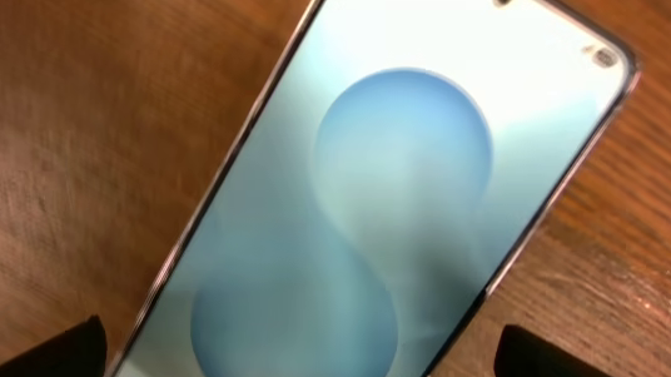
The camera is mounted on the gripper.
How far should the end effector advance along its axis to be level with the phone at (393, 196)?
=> 1.8 cm in the pointing direction.
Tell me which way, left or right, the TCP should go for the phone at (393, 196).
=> Going by the photo, right.
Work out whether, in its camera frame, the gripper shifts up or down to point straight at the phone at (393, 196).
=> Shift up, then it points at the phone at (393, 196).
